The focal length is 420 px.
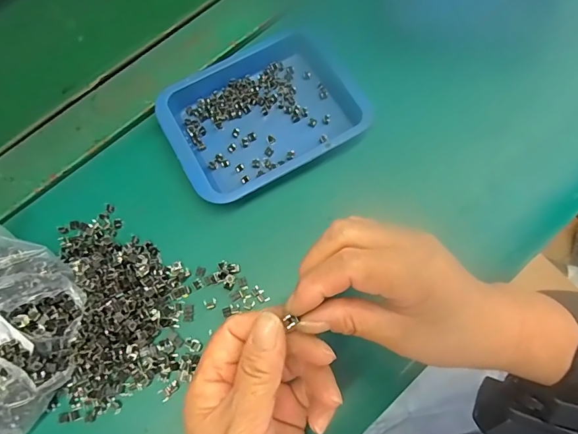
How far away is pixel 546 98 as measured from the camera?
1.268 feet

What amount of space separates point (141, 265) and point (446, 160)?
0.858 ft

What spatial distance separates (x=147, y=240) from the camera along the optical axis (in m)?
0.34

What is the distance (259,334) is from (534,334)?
0.15m

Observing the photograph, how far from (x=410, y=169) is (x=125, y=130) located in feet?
0.81

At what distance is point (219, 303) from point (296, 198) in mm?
106

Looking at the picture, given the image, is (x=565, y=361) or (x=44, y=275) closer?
(x=565, y=361)

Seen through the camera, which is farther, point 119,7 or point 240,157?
point 119,7

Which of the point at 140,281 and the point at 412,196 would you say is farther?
the point at 412,196

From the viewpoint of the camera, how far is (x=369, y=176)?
0.36 meters

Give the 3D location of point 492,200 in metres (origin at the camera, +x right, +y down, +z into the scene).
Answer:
(0.162, -0.013, 0.336)

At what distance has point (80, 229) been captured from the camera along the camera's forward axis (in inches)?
13.24

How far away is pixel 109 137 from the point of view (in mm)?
359

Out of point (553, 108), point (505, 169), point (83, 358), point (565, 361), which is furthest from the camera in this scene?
point (553, 108)

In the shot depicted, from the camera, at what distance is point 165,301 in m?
0.31

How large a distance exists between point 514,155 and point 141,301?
0.32 metres

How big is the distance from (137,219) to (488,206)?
283mm

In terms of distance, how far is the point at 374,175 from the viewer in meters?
0.36

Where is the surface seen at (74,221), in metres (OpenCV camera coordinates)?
(-0.174, 0.003, 0.342)

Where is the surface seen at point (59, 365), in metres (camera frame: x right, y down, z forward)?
(-0.160, 0.104, 0.294)

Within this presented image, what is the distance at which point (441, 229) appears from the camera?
1.110ft

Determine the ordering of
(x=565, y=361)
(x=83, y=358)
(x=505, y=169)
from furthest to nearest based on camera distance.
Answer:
(x=505, y=169) → (x=83, y=358) → (x=565, y=361)

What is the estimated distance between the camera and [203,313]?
0.32 metres
